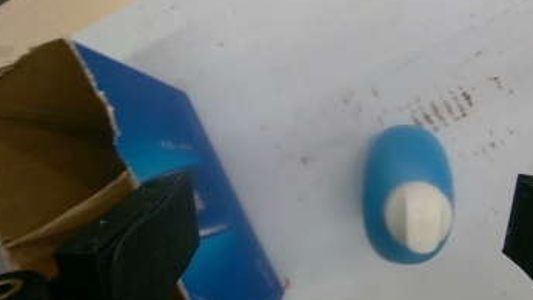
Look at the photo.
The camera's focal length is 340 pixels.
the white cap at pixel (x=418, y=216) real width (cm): 3.2
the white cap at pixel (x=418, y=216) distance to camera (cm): 15.9
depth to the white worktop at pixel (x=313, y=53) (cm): 35.6
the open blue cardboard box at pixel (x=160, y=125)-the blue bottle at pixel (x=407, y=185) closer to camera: blue bottle
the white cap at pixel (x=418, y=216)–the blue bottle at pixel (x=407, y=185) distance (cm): 1.8
